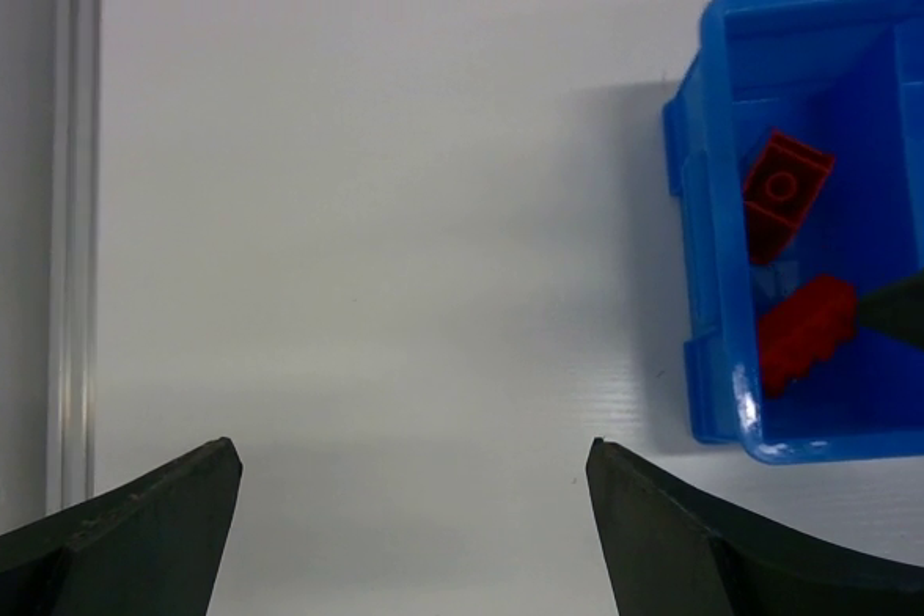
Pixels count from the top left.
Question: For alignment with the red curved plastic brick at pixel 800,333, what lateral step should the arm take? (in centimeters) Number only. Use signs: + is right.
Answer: 17.6

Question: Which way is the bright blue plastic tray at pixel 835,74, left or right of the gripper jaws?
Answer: right

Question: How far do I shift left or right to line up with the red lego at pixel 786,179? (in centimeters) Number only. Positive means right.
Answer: 17.3

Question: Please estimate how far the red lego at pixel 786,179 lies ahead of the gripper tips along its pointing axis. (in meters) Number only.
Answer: 0.174

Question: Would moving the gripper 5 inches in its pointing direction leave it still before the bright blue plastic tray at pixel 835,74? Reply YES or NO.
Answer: YES.

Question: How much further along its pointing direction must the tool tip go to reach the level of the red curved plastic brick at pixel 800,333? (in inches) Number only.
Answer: 4.5

